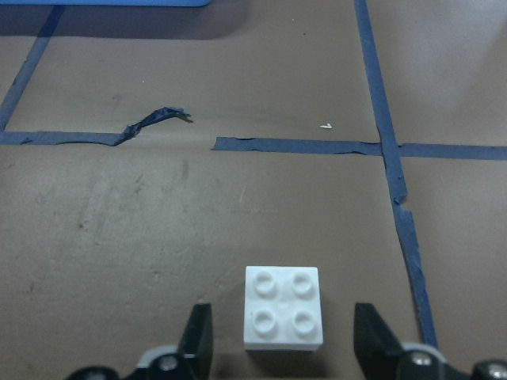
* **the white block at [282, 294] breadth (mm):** 31
